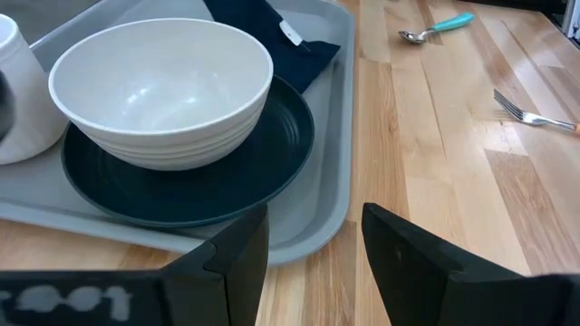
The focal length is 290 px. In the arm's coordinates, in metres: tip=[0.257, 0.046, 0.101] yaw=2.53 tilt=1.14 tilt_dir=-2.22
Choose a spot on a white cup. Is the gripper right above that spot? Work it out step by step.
White cup: pixel (37, 130)
Where the gripper would land: (295, 315)
Error right in the picture ≈ -0.206 m
Error up in the picture ≈ 0.117 m
Picture right, in the arm's axes = (cos(yaw), sin(yaw)) = (cos(2.53), sin(2.53)) = (-0.819, 0.574)
Picture up, in the arm's axes = (-sin(yaw), cos(yaw)) = (-0.574, -0.819)
Move = error right × picture right + error up × picture up = -0.206 × (-0.819, 0.574) + 0.117 × (-0.574, -0.819) = (0.102, -0.214) m
Goal = tip + move = (0.257, 0.046) + (0.102, -0.214) = (0.359, -0.168) m
Distance to move = √(0.102² + (-0.214)²) = 0.237 m
Lined up (within 0.02 m)? 0.237 ≥ 0.02, so no
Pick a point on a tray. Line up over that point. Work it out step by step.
Tray: pixel (41, 202)
Where the gripper would land: (295, 315)
Error right in the picture ≈ -0.192 m
Error up in the picture ≈ 0.070 m
Picture right, in the arm's axes = (cos(yaw), sin(yaw)) = (cos(2.53), sin(2.53)) = (-0.819, 0.574)
Picture up, in the arm's axes = (-sin(yaw), cos(yaw)) = (-0.574, -0.819)
Move = error right × picture right + error up × picture up = -0.192 × (-0.819, 0.574) + 0.070 × (-0.574, -0.819) = (0.117, -0.168) m
Goal = tip + move = (0.257, 0.046) + (0.117, -0.168) = (0.374, -0.122) m
Distance to move = √(0.117² + (-0.168)²) = 0.205 m
Lined up before the move (within 0.02 m)? 0.205 ≥ 0.02, so no
